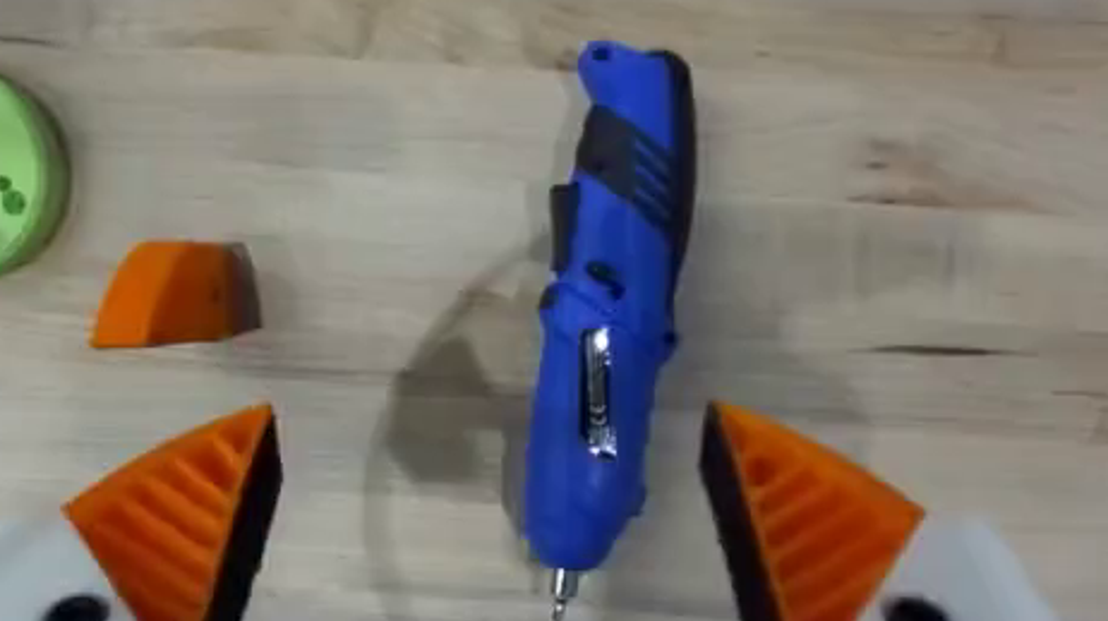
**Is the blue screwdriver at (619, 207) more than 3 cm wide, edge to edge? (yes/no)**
Yes.

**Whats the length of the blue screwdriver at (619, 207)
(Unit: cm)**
21.4

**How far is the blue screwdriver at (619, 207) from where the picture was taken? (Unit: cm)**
32.6

